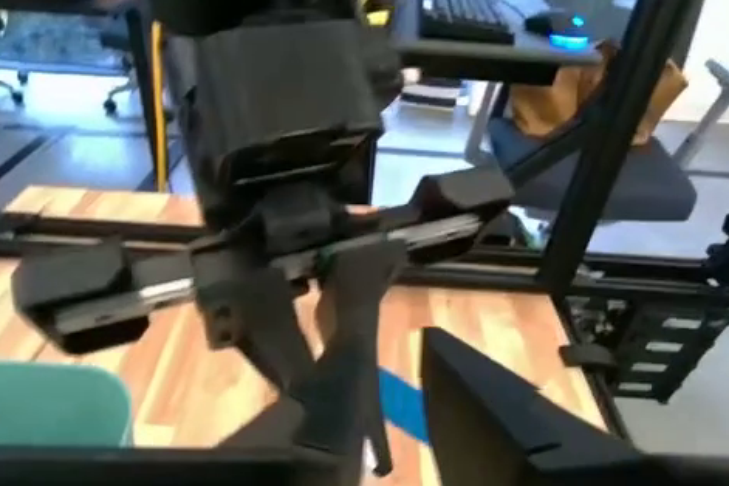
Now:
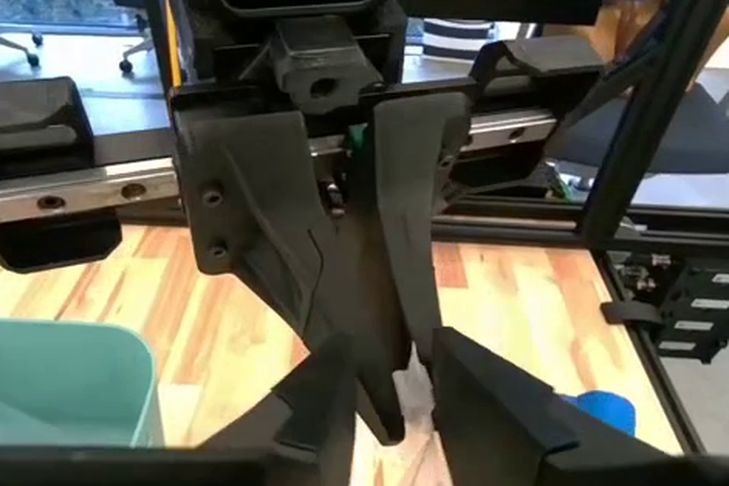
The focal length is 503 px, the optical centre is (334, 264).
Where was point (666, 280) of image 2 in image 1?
[620, 325]
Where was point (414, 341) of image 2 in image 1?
moved
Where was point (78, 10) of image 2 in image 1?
[65, 48]
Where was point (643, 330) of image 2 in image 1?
[599, 372]
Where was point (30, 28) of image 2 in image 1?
[15, 66]
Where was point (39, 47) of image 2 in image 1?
[24, 84]
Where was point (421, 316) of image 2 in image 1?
moved
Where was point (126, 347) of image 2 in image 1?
[104, 389]
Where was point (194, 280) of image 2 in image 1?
[171, 322]
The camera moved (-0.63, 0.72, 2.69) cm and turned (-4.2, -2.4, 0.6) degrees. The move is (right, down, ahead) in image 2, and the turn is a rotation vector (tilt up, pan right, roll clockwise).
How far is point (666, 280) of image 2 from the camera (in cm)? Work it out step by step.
Match in image 1: (620, 325)
Lens distortion: small
With the camera's turn undone = (620, 325) rotated by (4.2, 2.4, -0.6) degrees = (647, 286)
Disparity in x = 647 - 666 = -19 px
Pixels from centre = 647 - 334 = 313 px
Depth = (focal length * move right - pixels from centre * move ahead) / disparity = (503 * (-0.63) - 313 * 2.69) / (-19) = (-316.89 - 841.97) / (-19) = -1158.86 / (-19) = 61.0 cm
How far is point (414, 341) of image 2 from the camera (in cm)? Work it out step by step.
Match in image 1: it moved, so can't triangulate
Depth by eye ~ 11.7 cm
